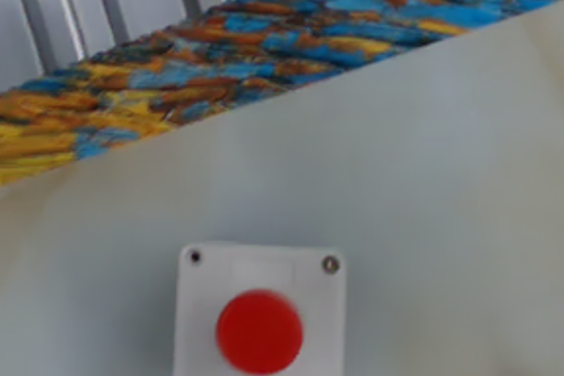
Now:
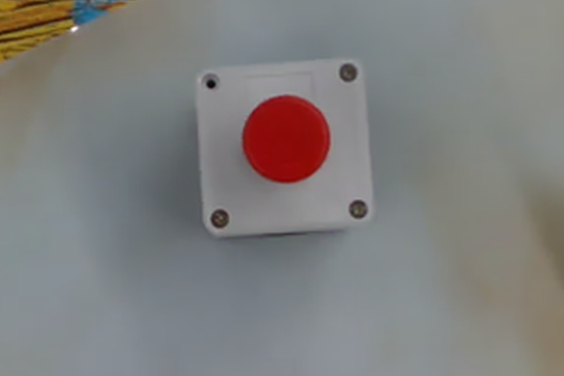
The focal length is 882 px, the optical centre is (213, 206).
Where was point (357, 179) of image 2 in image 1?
[328, 371]
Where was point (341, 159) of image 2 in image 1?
[313, 354]
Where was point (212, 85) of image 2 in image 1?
[196, 258]
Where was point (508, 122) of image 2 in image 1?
[491, 307]
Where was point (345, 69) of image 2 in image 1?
[328, 261]
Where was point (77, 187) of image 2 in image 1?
[59, 318]
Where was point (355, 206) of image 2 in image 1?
out of view
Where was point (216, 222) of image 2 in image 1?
out of view
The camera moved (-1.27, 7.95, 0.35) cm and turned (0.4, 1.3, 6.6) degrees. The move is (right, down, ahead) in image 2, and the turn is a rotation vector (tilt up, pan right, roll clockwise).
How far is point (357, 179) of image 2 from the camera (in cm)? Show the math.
Same point in image 1: (328, 371)
Lens distortion: small
Corrected for the turn = (328, 371) rotated by (-0.4, -1.3, -6.6) degrees = (326, 364)
Parallax in y = 364 - 179 = 185 px
Pixels from centre = 364 - 206 = 158 px
Depth = (focal length * move down - pixels from centre * move ahead) / parallax = (882 * 7.95 - 158 * 0.35) / 185 = (7011.9 - 55.3) / 185 = 6956.6 / 185 = 37.6 cm
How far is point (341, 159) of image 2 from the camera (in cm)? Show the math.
Same point in image 1: (313, 354)
Lens distortion: small
Corrected for the turn = (313, 354) rotated by (-0.4, -1.3, -6.6) degrees = (310, 349)
Parallax in y = 349 - 159 = 190 px
Pixels from centre = 349 - 206 = 143 px
Depth = (focal length * move down - pixels from centre * move ahead) / parallax = (882 * 7.95 - 143 * 0.35) / 190 = (7011.9 - 50.05) / 190 = 6961.85 / 190 = 36.6 cm
